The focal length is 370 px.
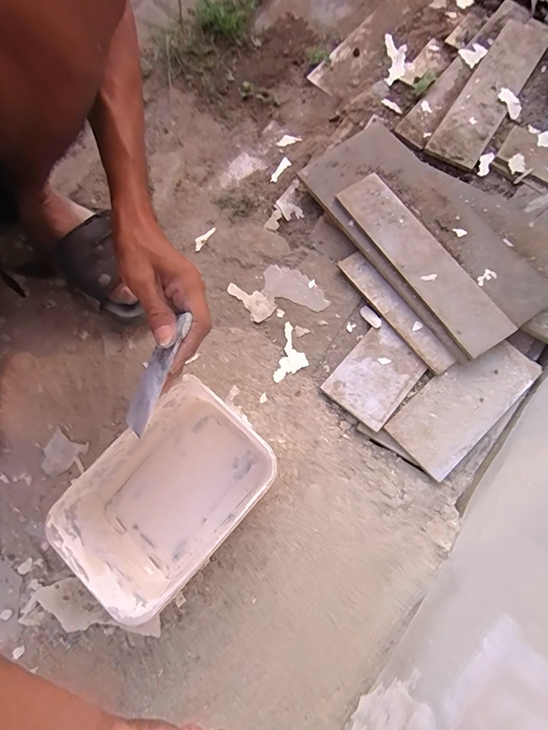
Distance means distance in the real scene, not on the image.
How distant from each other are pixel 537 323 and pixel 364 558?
0.354 meters

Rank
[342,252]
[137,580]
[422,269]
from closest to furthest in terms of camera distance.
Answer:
[137,580]
[422,269]
[342,252]

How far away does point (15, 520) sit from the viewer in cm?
41.5

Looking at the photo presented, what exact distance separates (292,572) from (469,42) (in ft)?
2.823

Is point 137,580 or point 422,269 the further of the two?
point 422,269

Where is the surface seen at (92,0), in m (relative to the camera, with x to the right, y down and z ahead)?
(-0.086, -0.172, 0.176)

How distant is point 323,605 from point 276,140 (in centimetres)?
65.9

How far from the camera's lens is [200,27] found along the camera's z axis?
64.2 cm

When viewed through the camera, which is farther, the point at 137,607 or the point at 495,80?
the point at 495,80

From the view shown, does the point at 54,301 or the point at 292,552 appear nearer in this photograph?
the point at 292,552

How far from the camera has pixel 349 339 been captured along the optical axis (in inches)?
19.66

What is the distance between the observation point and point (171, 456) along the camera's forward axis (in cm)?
43.0

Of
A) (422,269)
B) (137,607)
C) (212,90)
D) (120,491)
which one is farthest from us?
(212,90)

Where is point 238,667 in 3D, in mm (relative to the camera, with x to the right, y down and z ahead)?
(-36, 312, 383)

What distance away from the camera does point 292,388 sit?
0.468 metres

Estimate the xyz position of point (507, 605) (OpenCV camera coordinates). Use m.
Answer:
(0.179, 0.184, 0.284)

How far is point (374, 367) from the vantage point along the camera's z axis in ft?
1.532

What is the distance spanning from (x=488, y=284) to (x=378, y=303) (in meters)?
0.137

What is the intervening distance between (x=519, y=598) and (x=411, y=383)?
23.7 cm

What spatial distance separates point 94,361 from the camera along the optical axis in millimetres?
471

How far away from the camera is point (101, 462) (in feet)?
1.156

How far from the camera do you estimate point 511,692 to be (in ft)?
0.790

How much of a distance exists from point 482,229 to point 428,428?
27.8 cm
